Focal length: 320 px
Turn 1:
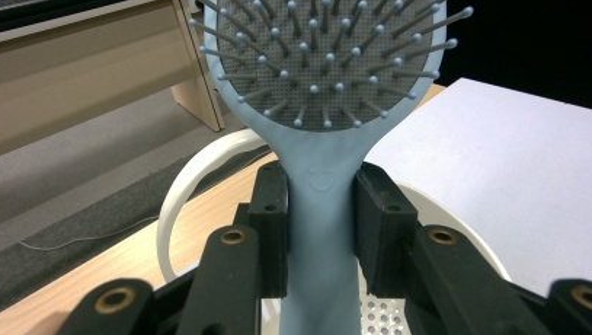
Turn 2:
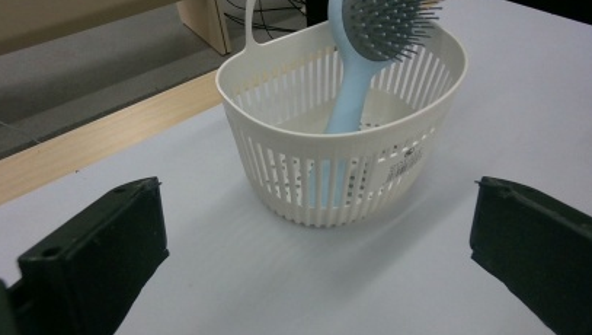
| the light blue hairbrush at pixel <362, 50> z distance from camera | 211 millimeters |
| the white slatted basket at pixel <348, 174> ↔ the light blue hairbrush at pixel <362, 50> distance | 90 millimeters |
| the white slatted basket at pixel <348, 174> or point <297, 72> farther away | point <297, 72> |
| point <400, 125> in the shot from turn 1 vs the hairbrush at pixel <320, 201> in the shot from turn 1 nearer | the hairbrush at pixel <320, 201> in the shot from turn 1 |
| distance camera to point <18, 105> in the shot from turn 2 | 1554 millimeters |
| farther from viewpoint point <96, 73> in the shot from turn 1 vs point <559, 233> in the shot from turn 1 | point <96, 73> in the shot from turn 1 |
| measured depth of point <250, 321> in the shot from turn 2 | 196 millimeters |
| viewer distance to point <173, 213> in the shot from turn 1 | 118 millimeters |
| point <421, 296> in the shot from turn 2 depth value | 204 millimeters |
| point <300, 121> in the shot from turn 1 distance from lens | 85 millimeters |
